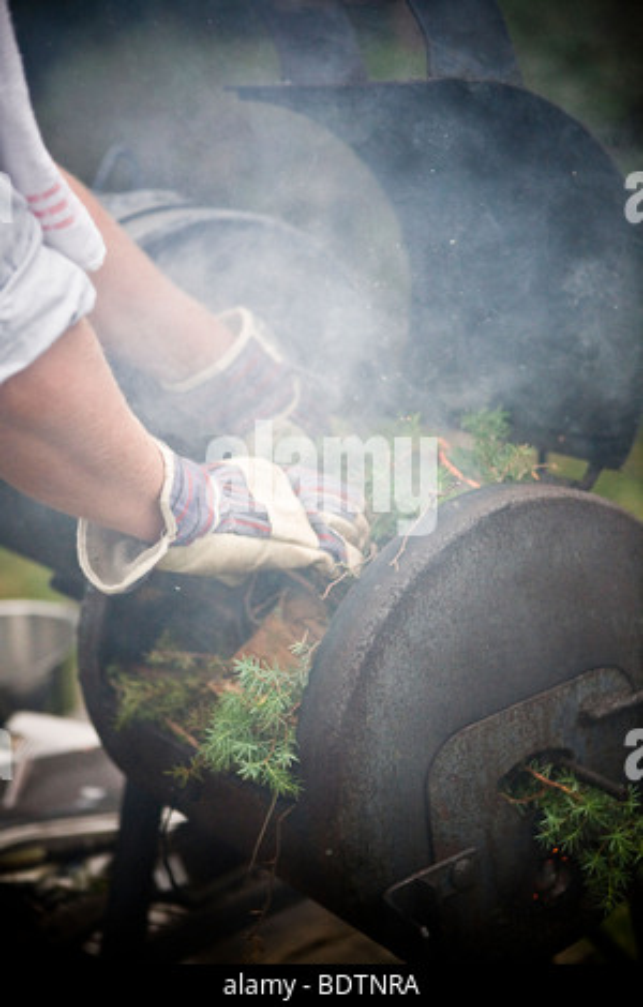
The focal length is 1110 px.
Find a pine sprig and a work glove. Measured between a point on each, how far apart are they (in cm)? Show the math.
Pine sprig: pixel (260, 725), depth ≈ 86.7 cm
Work glove: pixel (232, 525), depth ≈ 84.7 cm
Difference in the image plane ≈ 15.7 cm
Depth difference = 86.7 − 84.7 = 2.0 cm
Straight-line distance = √(difference in the image plane² + depth difference²) = √(15.7² + 2.0²) = 15.8 cm
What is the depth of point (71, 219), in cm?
76.9
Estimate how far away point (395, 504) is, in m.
0.959
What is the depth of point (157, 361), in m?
0.991
